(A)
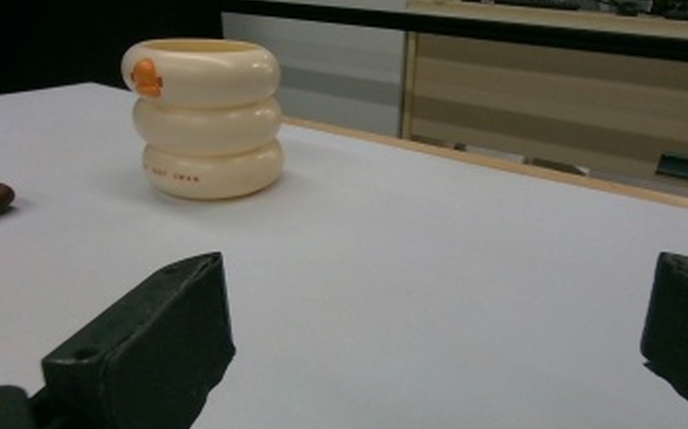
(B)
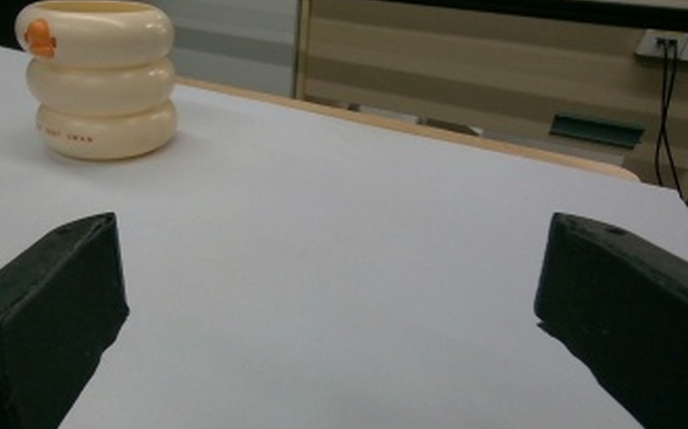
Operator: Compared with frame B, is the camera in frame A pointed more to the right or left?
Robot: left
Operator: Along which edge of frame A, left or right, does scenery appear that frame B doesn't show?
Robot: left
